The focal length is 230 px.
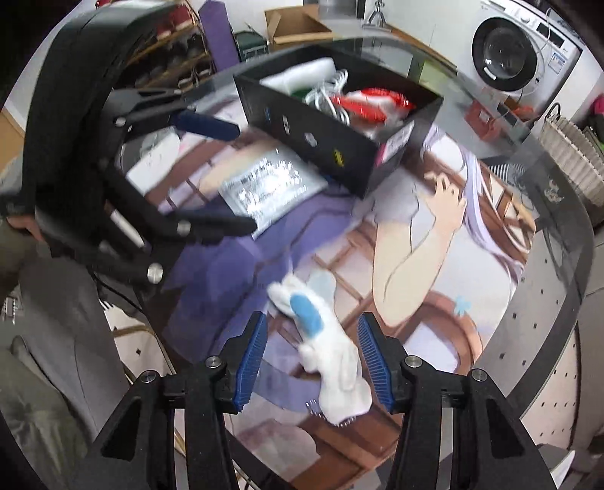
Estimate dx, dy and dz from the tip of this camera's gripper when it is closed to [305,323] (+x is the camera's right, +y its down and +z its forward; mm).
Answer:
(-5, 3, 13)

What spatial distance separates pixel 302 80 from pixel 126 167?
0.907 feet

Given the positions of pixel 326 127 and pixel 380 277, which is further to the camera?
pixel 380 277

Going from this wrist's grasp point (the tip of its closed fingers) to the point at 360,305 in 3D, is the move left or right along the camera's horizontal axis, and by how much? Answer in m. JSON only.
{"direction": "right", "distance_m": 0.035}

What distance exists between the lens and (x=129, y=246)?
8.1 cm

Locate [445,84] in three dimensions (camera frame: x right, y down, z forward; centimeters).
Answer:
(82.1, -109.0, 93.1)

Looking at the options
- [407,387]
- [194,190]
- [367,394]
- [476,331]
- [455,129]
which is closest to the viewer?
[407,387]

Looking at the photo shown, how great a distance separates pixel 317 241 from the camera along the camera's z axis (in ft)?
0.616

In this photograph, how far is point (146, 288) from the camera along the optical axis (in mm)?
86

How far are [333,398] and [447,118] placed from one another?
1221 millimetres

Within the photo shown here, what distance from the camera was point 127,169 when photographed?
0.776ft

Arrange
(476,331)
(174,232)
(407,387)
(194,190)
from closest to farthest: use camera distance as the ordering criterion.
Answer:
(407,387) < (174,232) < (476,331) < (194,190)

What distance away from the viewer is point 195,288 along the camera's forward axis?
180 millimetres

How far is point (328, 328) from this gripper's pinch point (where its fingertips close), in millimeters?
25

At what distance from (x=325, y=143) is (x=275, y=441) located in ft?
0.797

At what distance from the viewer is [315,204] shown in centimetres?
19.8

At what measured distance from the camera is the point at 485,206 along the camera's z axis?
0.632 ft

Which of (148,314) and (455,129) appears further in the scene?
(455,129)

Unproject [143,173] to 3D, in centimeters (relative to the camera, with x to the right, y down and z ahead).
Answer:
(-21.7, -11.2, 22.4)

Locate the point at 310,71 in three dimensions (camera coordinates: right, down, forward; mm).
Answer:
(-2, -199, 183)

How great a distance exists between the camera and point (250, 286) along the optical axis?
7.04 inches

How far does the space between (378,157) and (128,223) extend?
0.159 meters

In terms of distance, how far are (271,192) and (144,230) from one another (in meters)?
0.130

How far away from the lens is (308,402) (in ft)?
0.494

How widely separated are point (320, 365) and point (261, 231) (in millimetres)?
117

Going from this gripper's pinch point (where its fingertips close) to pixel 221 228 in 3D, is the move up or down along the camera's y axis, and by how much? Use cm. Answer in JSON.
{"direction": "up", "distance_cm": 5.4}
